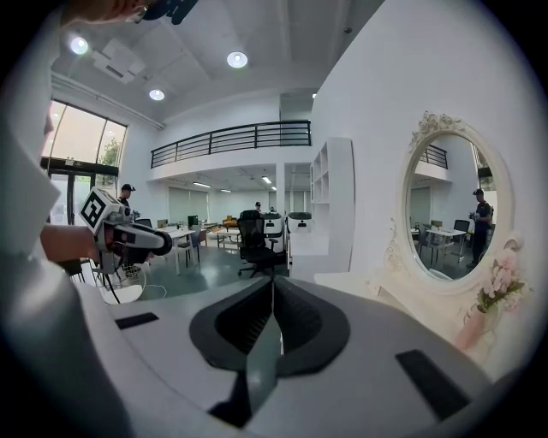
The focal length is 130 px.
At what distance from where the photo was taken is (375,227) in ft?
2.542

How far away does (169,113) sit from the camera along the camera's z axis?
3.453 m

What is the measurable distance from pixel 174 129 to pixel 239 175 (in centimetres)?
326.5

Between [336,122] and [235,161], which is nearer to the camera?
[336,122]

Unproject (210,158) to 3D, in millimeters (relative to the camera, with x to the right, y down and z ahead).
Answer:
(-1980, -1697, 3582)

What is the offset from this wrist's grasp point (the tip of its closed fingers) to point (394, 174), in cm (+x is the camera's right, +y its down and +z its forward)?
(67.7, -27.8, 45.8)

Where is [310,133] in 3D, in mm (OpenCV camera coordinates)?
(1005, -2306, 3294)

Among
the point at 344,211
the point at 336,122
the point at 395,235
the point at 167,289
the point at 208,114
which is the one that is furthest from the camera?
the point at 208,114

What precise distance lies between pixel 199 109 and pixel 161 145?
2.048m

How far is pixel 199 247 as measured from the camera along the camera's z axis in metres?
3.697

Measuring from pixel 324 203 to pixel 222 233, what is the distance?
3.307 m

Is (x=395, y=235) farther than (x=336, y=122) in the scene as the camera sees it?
No

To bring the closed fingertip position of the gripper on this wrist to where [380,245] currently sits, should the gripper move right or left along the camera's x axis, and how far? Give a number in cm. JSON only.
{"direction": "right", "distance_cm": 69.0}

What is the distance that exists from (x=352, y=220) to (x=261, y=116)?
4.018m

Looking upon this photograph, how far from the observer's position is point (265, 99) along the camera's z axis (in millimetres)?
3433

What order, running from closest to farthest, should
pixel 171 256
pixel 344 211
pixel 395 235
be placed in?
1. pixel 395 235
2. pixel 344 211
3. pixel 171 256

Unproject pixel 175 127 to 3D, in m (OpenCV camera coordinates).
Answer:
(-3.791, -3.341, 3.723)

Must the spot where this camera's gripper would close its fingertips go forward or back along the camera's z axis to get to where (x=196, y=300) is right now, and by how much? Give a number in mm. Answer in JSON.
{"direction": "back", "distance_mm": 45}

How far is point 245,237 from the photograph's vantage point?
225.9 centimetres

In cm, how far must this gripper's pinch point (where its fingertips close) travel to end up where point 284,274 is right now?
235.4

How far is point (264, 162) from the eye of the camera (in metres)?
3.373

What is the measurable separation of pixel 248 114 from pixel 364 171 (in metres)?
4.114

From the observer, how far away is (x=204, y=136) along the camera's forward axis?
11.835 feet

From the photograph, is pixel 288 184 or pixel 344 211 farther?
pixel 288 184

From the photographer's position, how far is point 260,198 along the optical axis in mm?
6025

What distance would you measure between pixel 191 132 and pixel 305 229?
4.873 m

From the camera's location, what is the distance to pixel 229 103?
351.5 cm
